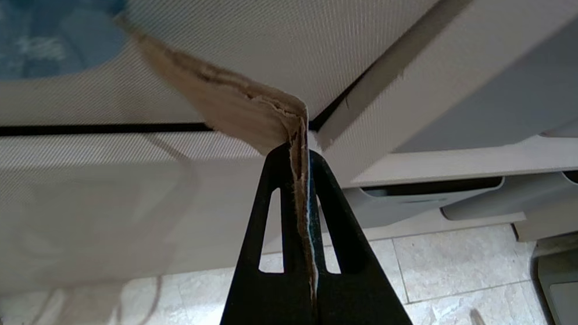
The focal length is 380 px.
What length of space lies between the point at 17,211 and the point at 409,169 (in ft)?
1.19

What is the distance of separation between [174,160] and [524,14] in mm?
182

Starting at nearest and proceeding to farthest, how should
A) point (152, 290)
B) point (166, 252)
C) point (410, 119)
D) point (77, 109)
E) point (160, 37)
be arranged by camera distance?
point (160, 37), point (77, 109), point (410, 119), point (166, 252), point (152, 290)

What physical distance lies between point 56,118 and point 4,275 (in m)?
0.39

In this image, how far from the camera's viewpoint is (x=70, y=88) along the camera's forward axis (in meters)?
0.15

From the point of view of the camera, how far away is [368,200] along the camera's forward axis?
0.55 m

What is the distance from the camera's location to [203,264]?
2.161 ft

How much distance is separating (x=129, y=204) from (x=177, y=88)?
0.482 feet

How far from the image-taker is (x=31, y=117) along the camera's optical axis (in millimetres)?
173

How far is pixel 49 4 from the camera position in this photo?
111 millimetres

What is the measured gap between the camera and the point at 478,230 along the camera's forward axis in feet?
3.21

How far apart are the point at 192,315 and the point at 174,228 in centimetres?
39.5

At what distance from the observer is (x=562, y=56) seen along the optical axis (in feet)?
0.87

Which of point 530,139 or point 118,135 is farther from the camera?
point 530,139

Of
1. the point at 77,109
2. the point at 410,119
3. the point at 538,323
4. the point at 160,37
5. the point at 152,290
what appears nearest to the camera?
the point at 160,37

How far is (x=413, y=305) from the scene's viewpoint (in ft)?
2.76

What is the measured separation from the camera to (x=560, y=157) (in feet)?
1.64

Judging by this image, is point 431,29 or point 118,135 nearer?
point 431,29

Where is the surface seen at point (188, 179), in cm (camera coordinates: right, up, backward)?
(-7.0, -1.2, -25.3)

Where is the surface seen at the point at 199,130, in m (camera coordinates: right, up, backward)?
(-0.054, 0.019, -0.224)

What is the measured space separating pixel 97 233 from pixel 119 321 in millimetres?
409

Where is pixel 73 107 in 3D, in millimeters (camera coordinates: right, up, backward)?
(-102, 26, -171)

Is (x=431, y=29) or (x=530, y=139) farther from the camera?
(x=530, y=139)
